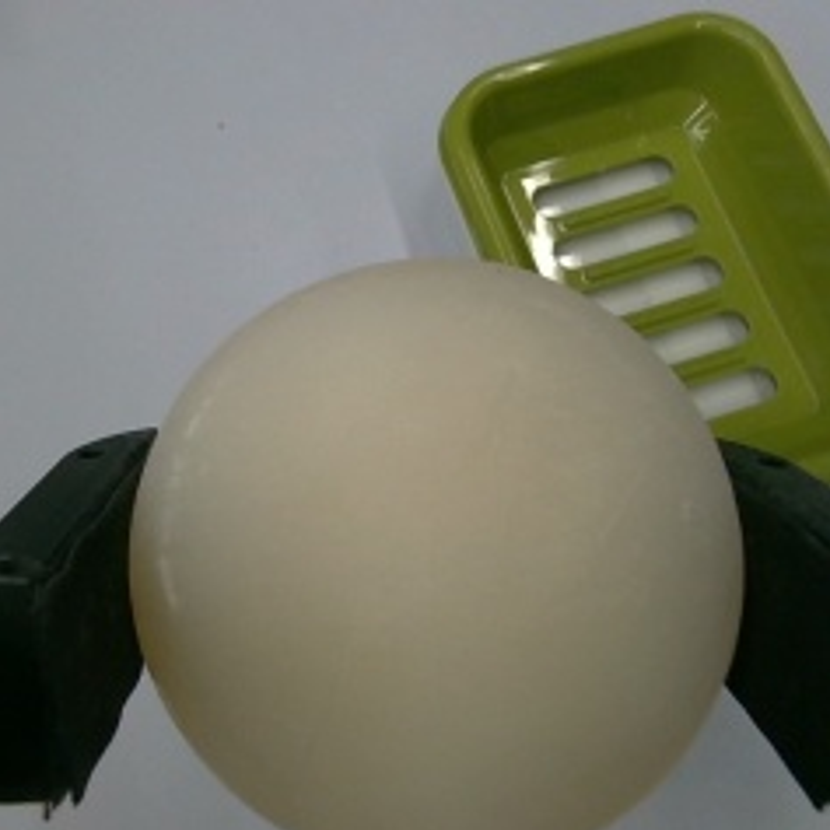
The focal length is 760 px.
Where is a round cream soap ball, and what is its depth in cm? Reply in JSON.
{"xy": [439, 527], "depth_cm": 7.4}
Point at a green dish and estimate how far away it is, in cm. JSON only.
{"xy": [649, 183], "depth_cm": 22.1}
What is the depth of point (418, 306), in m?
0.080
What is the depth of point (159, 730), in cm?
19.8
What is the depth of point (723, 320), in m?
0.210
